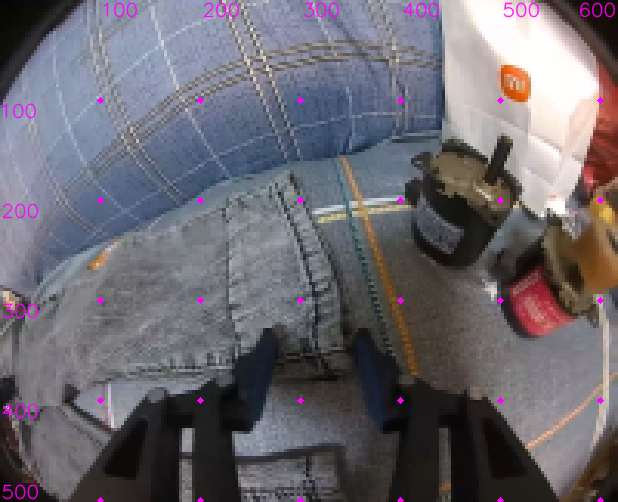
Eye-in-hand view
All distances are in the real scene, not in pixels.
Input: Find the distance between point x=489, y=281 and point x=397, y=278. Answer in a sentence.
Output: A straight line from point x=489, y=281 to point x=397, y=278 would be 6.5 centimeters long.
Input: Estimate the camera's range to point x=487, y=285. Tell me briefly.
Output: The camera sees point x=487, y=285 at a depth of 12.0 centimeters.
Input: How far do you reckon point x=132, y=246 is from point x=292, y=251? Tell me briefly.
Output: Point x=132, y=246 and point x=292, y=251 are 15.7 centimeters apart.
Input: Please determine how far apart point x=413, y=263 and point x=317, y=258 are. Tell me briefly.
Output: The Euclidean distance from point x=413, y=263 to point x=317, y=258 measures 5.9 centimeters.
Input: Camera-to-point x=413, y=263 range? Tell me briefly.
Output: The z-distance from the camera to point x=413, y=263 is 13.6 centimeters.
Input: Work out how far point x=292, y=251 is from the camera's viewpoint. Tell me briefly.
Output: Point x=292, y=251 has a depth from the camera of 14.3 centimeters.
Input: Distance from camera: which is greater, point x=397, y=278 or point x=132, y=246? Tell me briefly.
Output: For point x=397, y=278 versus point x=132, y=246, the deeper object is point x=132, y=246.
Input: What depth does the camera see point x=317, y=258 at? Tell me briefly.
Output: Measured from the camera, point x=317, y=258 is 13.8 centimeters away.
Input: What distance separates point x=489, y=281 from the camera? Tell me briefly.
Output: Looking through the camera, point x=489, y=281 is about 12.1 centimeters away.
